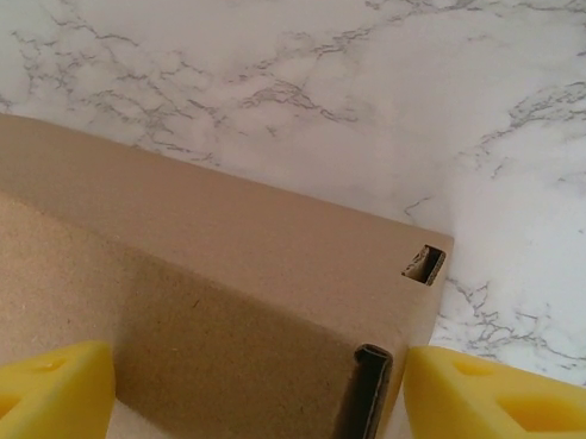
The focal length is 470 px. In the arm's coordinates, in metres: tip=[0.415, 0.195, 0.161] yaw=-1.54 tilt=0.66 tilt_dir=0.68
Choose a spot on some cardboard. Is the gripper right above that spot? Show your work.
Cardboard: pixel (261, 309)
Going straight down, the gripper lands at: (260, 366)
Error right in the picture ~ 0.006 m
Error up in the picture ~ 0.013 m
Picture right, in the arm's axes = (cos(yaw), sin(yaw)) = (cos(-1.54), sin(-1.54)) = (0.031, -1.000)
Picture up, in the arm's axes = (-sin(yaw), cos(yaw)) = (1.000, 0.031)
Move = error right * picture right + error up * picture up = 0.006 * (0.031, -1.000) + 0.013 * (1.000, 0.031) = (0.013, -0.006) m
New position = tip + move = (0.415, 0.195) + (0.013, -0.006) = (0.428, 0.189) m
Length of the move = sqrt(0.013**2 + (-0.006)**2) = 0.014 m
Lined up (within 0.02 m)? 0.014 < 0.02, so yes
